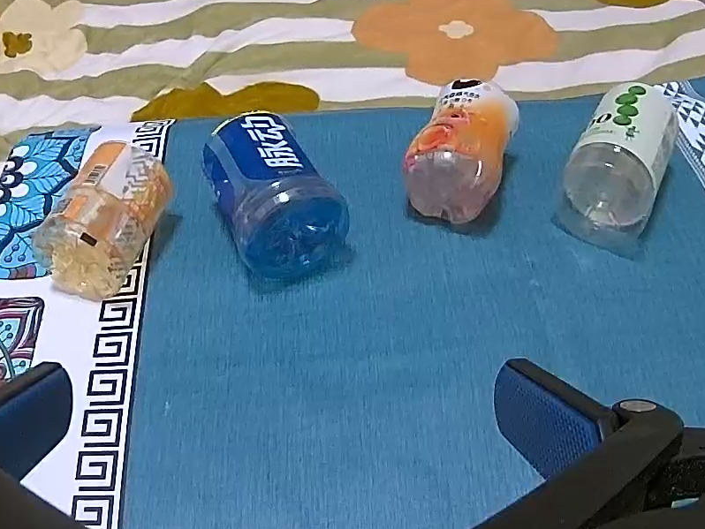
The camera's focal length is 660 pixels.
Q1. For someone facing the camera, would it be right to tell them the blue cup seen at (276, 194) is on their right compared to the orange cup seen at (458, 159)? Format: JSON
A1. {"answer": "yes"}

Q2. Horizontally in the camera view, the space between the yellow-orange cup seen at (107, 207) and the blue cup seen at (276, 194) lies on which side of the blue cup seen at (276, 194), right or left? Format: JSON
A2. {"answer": "left"}

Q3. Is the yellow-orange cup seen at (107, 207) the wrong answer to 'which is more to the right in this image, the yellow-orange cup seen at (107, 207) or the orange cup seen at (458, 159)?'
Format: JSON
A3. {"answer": "yes"}

